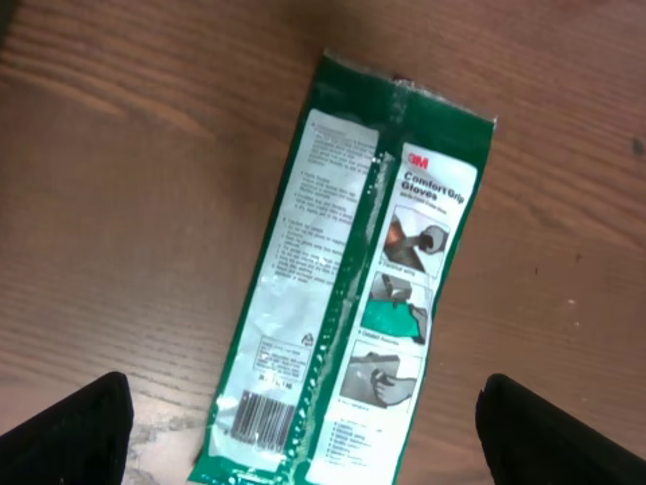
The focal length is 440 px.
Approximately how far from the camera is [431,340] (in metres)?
0.322

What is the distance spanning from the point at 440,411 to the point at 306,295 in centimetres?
13.4

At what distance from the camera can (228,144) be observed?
298mm

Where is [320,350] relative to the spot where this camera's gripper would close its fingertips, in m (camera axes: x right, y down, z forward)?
(0.004, 0.038, 0.195)

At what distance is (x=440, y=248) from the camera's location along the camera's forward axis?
310mm

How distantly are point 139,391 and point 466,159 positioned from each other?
27.7cm

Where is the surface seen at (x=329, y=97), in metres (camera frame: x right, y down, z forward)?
(0.004, -0.102, 0.307)

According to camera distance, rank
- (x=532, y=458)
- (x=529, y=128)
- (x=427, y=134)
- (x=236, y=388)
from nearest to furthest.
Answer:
1. (x=532, y=458)
2. (x=236, y=388)
3. (x=427, y=134)
4. (x=529, y=128)

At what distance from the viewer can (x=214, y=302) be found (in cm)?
29.3

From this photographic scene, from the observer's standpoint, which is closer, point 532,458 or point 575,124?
point 532,458

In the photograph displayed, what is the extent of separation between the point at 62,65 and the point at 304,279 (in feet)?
0.700

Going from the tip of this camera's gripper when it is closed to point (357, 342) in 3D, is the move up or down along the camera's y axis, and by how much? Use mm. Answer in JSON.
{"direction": "down", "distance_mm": 33}

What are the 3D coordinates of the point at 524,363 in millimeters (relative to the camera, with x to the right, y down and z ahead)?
(152, 91, 336)

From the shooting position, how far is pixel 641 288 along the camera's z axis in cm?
35.8

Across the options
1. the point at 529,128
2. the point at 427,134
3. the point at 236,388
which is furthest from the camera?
the point at 529,128

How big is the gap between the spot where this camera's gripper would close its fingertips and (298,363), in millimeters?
198

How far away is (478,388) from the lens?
0.328 metres

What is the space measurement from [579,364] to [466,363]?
0.095 meters

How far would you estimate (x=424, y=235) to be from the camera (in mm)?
306

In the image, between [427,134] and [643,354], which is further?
[643,354]

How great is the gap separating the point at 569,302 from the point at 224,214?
0.271 metres

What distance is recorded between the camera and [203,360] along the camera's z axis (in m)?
0.290

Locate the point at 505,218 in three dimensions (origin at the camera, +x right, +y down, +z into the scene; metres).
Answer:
(0.138, -0.018, 0.337)

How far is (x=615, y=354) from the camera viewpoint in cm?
35.2

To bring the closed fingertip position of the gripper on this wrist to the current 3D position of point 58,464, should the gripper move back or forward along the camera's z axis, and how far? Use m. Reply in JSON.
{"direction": "back", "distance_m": 0.027}
